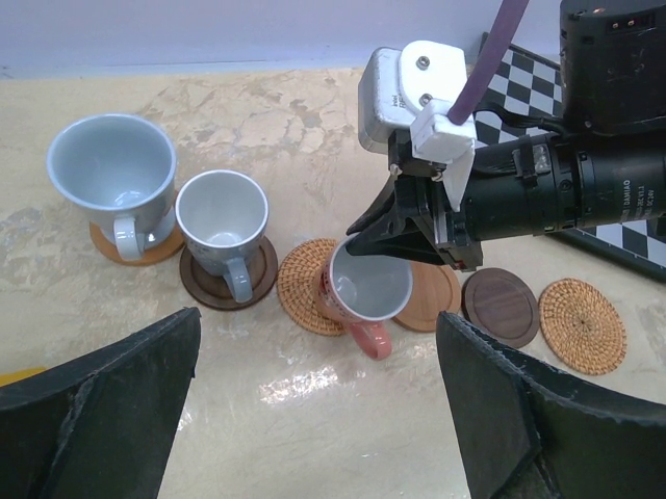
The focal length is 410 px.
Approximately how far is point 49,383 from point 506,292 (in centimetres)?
42.8

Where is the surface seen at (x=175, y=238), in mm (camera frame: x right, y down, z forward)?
(-154, -13, 378)

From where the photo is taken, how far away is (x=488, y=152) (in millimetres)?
229

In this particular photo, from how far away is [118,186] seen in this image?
34.4cm

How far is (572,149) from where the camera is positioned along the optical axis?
0.208 m

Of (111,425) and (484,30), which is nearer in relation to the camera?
(111,425)

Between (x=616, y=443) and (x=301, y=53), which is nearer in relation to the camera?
(x=616, y=443)

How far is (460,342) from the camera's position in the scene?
120 millimetres

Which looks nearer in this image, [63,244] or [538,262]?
[63,244]

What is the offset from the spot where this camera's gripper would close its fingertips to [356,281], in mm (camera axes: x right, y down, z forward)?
(22, 0, 195)

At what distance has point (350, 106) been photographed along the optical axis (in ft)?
1.678

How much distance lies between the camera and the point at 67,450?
2.91 inches

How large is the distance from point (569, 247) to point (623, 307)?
90 millimetres

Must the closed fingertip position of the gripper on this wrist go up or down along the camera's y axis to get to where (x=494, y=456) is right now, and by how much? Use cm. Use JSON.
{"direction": "down", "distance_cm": 2.4}

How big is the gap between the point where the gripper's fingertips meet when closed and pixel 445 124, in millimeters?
89

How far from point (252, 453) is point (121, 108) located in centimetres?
37.6

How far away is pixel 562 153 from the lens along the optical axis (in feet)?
0.693

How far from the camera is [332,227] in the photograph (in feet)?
1.410

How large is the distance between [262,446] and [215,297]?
0.132 m

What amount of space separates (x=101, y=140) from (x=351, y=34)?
371 millimetres

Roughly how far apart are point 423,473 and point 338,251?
0.680 ft

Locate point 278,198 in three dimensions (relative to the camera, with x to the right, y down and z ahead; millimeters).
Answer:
(-65, -58, 431)

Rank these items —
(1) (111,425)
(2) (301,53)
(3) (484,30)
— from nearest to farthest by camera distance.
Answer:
(1) (111,425), (2) (301,53), (3) (484,30)

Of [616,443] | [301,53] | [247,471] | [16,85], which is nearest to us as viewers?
[616,443]

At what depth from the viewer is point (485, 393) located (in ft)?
0.329

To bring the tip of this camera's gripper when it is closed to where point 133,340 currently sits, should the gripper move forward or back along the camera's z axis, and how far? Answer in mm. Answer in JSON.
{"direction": "back", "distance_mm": 41}

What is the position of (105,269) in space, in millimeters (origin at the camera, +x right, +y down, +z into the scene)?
(-209, 15, 359)
